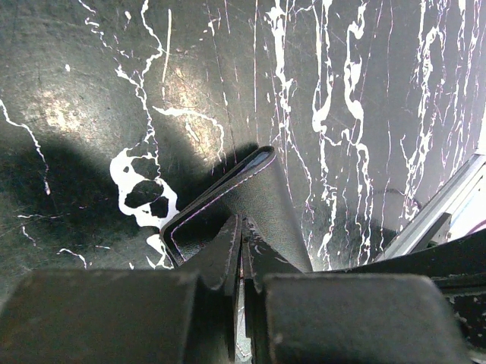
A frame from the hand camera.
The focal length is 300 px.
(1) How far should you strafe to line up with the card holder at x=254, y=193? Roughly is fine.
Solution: right: 7 millimeters
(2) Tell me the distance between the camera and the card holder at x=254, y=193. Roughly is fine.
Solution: 159 millimeters
